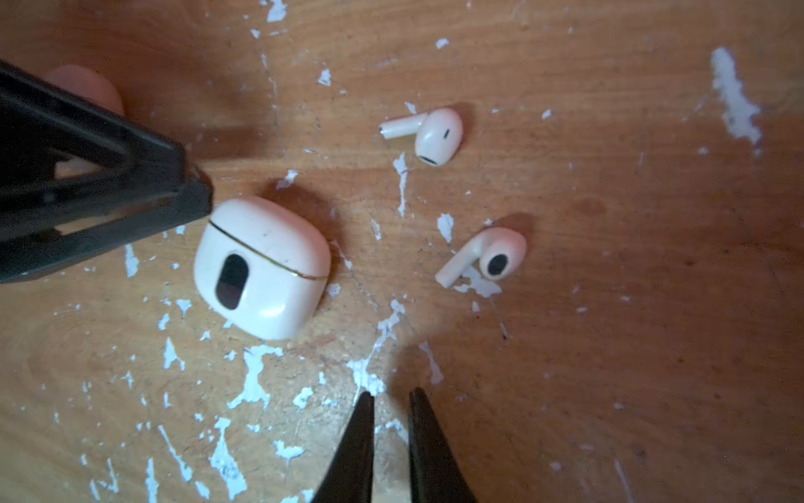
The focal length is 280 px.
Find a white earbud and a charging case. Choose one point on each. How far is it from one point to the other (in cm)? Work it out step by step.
White earbud: pixel (498, 245), depth ~ 8.5 cm
Charging case: pixel (264, 252), depth ~ 9.9 cm
Offset across the image ~ 7.7 cm
Depth offset = 9.9 - 8.5 = 1.4 cm
Distance = sqrt(offset across the image**2 + depth offset**2) = sqrt(7.7**2 + 1.4**2) = 7.8 cm
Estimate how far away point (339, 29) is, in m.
0.123
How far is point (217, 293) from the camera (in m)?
0.105
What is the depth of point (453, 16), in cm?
10.9
